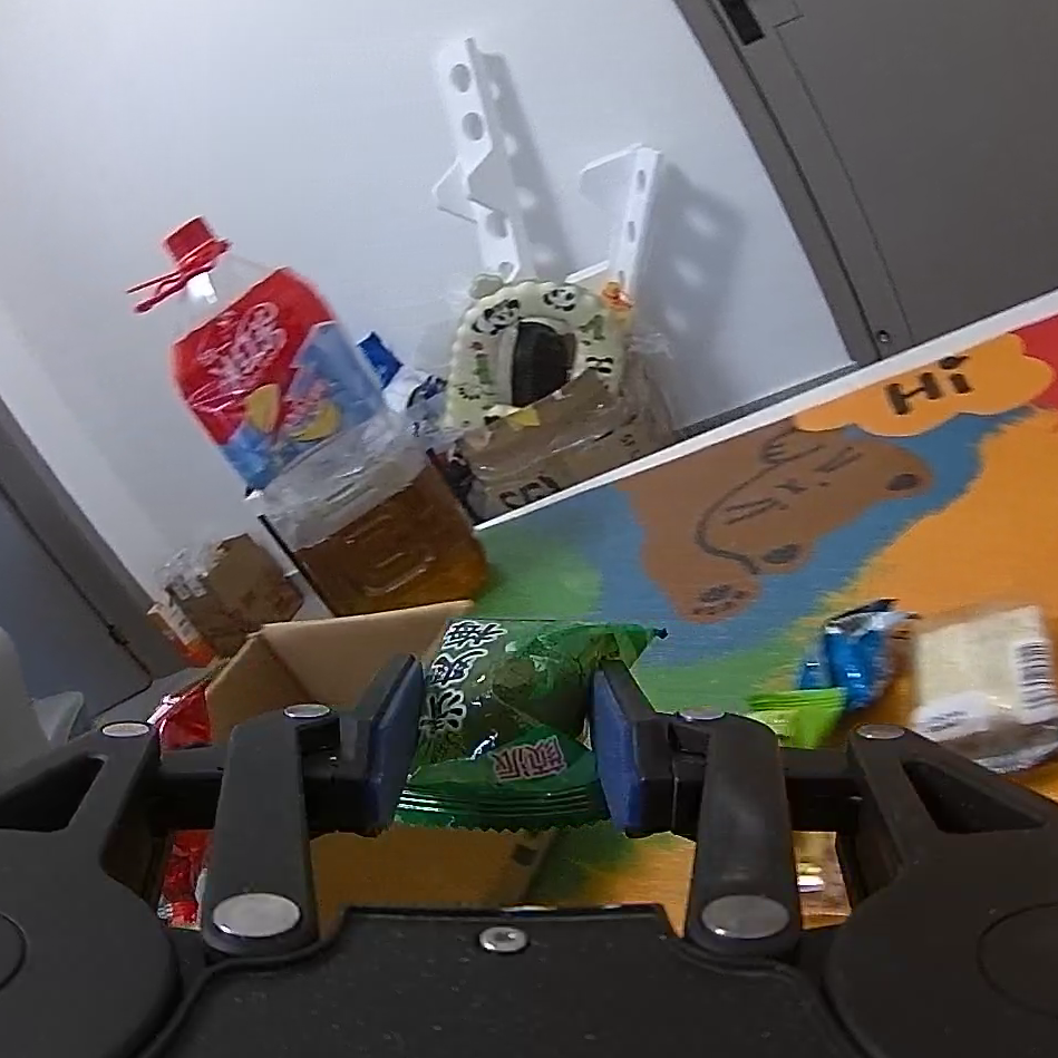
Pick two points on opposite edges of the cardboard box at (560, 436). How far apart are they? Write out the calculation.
Physical size ≈ 46.0 cm
Endpoints: (473, 473), (661, 394)
Size in pixels = √((661 - 473)² + (473 - 394)²) = 204 px
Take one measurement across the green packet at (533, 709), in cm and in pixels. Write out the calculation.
Physical size ≈ 3.6 cm
Endpoints: (510, 828), (551, 621)
Size in pixels = √((551 - 510)² + (828 - 621)²) = 211 px
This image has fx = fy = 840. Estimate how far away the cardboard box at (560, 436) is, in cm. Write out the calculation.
Depth = focal length × physical size / size in pixels = 840 × 46.0 / 204 = 189.4 cm
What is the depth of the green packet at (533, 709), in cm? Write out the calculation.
Depth = focal length × physical size / size in pixels = 840 × 3.6 / 211 = 14.3 cm
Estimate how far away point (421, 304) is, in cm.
208.7
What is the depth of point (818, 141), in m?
1.628
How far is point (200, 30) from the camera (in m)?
1.819
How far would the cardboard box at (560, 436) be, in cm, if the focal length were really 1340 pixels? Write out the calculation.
Depth = focal length × physical size / size in pixels = 1340 × 46.0 / 204 = 302.2 cm
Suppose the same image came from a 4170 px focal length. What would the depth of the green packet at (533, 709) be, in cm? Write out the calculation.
Depth = focal length × physical size / size in pixels = 4170 × 3.6 / 211 = 71.1 cm
